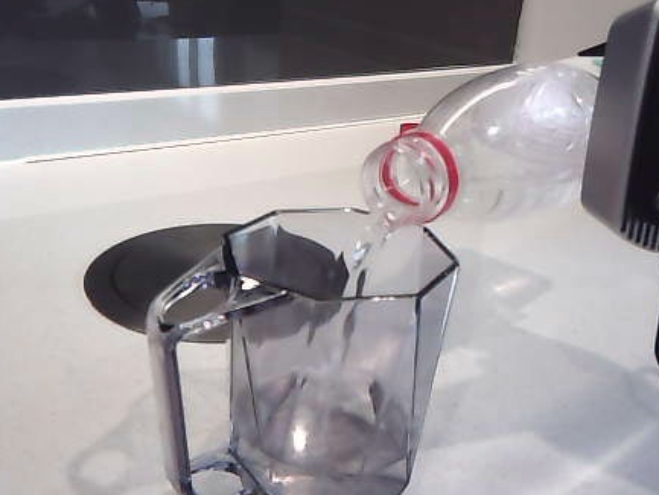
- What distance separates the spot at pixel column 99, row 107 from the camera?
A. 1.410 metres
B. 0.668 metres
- B.
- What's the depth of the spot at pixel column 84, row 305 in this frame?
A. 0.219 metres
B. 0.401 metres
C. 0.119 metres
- B.
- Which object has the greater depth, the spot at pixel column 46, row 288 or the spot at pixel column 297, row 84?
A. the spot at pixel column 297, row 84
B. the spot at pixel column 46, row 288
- A.
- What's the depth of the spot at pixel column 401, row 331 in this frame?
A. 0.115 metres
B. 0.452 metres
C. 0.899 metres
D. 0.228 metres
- D.
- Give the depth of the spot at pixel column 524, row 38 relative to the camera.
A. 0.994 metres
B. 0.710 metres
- A.
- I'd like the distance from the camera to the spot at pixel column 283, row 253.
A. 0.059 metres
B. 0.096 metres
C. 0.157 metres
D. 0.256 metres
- D.
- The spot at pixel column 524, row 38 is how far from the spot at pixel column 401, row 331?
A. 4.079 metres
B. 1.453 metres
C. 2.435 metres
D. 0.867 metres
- D.
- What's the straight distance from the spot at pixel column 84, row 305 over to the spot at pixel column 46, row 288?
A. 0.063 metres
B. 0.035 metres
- B.
